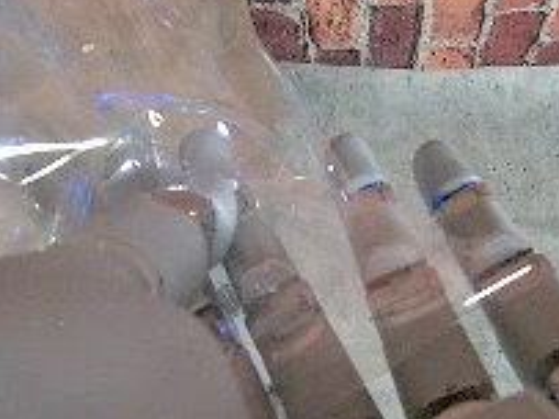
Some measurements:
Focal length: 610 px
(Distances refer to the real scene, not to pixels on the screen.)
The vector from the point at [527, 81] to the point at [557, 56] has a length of 9 cm.
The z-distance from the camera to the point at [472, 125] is 85 cm.
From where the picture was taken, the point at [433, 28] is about 74 cm away.
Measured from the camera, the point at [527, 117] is 84 cm away.
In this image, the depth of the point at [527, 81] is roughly 86 cm.
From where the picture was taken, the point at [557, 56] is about 77 cm away.
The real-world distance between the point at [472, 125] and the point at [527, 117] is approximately 7 cm.
